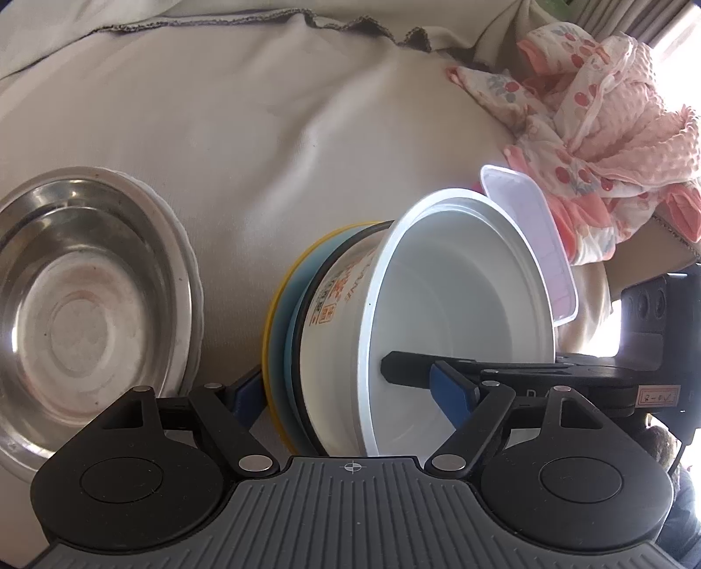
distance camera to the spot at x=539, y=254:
340 mm.
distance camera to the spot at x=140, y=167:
203 mm.
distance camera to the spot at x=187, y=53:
260 mm.
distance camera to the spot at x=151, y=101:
224 mm.
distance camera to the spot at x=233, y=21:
310 mm.
